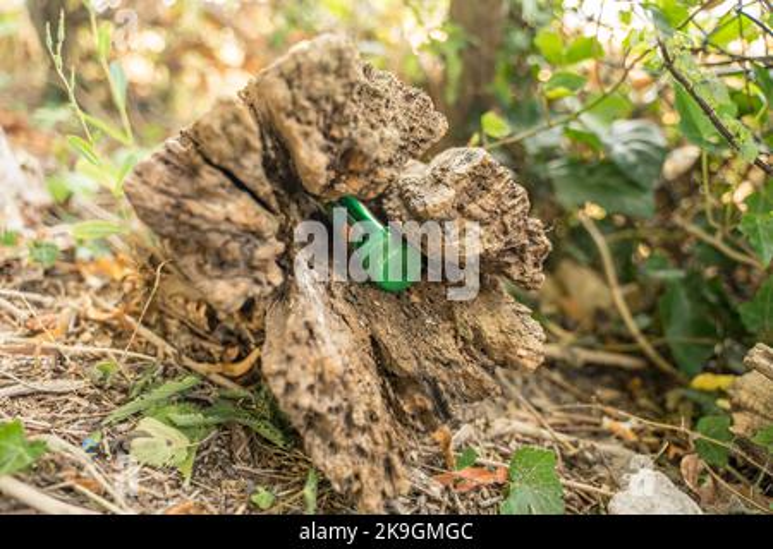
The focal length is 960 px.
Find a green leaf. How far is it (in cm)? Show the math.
Pixel: (600, 187)
Edge pixels: (548, 172), (653, 205)
Size in pixels = sqrt((653 - 548)**2 + (205 - 172)**2) = 110 px
True size ~ 7.1 cm
Depth = focal length * true size / size in pixels = 960 * 7.1 / 110 = 62.0 cm
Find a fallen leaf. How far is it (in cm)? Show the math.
Pixel: (471, 477)
Edge pixels: (435, 479), (505, 474)
Size in pixels = sqrt((505 - 435)**2 + (479 - 474)**2) = 70 px
True size ~ 3.4 cm
Depth = focal length * true size / size in pixels = 960 * 3.4 / 70 = 46.6 cm
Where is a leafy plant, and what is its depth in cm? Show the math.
Pixel: (153, 398)
Edge pixels: (105, 421), (198, 378)
Size in pixels = sqrt((198 - 105)**2 + (421 - 378)**2) = 102 px
True size ~ 4.9 cm
Depth = focal length * true size / size in pixels = 960 * 4.9 / 102 = 46.1 cm
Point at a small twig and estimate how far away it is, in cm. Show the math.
Pixel: (622, 301)
Edge pixels: (579, 213), (681, 381)
Size in pixels = sqrt((681 - 579)**2 + (381 - 213)**2) = 197 px
True size ~ 13.5 cm
Depth = focal length * true size / size in pixels = 960 * 13.5 / 197 = 65.8 cm
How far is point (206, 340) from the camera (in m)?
0.49
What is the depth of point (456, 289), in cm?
46.2
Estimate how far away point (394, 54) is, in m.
0.69
